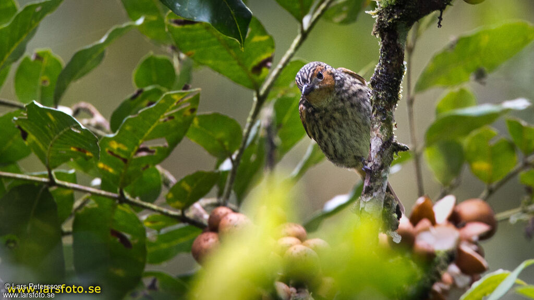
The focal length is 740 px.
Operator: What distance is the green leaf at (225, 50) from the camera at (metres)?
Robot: 0.564 m
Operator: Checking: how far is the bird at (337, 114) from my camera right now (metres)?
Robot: 0.581 m
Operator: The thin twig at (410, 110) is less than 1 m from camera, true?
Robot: yep
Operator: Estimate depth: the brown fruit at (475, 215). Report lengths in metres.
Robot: 0.589 m
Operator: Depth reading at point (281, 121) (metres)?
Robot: 0.631 m
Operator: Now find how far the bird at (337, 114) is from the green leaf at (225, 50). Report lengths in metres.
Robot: 0.101 m
